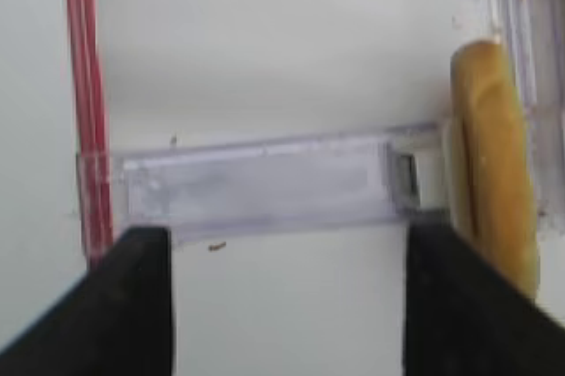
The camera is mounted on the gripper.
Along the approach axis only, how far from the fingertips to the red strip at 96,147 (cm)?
20 cm in the pointing direction.

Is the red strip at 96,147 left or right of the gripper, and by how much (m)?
About 0.07 m to the left.

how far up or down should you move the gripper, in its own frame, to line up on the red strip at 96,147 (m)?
Shift 0.07 m down.

